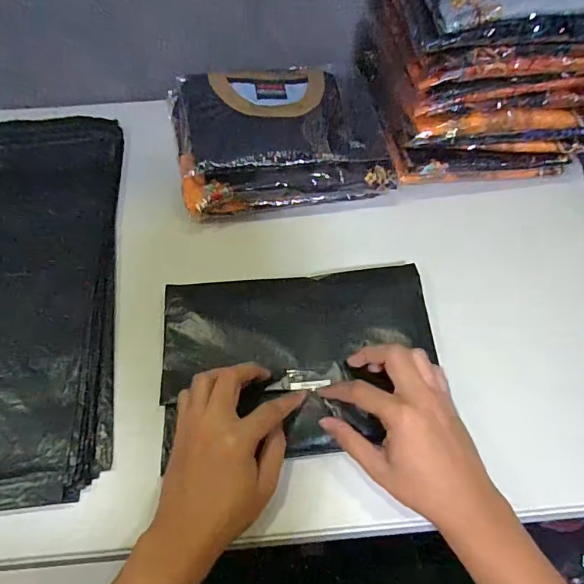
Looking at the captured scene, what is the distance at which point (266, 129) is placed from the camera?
1.756 feet

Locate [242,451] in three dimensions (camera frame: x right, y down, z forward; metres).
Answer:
(-0.040, 0.129, 0.353)

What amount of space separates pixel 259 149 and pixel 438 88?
206 millimetres

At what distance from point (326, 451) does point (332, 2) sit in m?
0.570

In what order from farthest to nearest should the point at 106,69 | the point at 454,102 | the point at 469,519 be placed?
the point at 106,69 > the point at 454,102 > the point at 469,519

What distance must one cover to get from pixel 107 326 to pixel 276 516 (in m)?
0.264

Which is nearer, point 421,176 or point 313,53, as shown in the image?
point 421,176

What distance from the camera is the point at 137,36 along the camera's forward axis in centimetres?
60.0

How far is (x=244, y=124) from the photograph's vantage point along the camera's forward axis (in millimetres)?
537

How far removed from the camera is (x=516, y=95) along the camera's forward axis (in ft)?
1.596

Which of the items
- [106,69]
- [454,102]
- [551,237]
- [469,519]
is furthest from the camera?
[106,69]

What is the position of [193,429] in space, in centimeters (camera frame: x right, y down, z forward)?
(-8.1, 11.3, 36.0)

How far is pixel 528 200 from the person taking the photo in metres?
0.557

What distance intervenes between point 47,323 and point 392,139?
1.518 ft

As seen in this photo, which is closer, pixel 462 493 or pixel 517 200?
pixel 462 493

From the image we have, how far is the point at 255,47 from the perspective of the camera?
637mm

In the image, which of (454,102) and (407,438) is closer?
(407,438)

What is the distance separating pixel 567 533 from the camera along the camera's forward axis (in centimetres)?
82.9

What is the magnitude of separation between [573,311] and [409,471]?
29.4 cm

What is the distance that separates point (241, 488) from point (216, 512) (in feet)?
0.083

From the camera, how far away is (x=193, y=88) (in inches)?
22.17

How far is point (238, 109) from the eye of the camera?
0.548m

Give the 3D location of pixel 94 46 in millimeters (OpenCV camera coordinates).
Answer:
(-261, -325, 579)
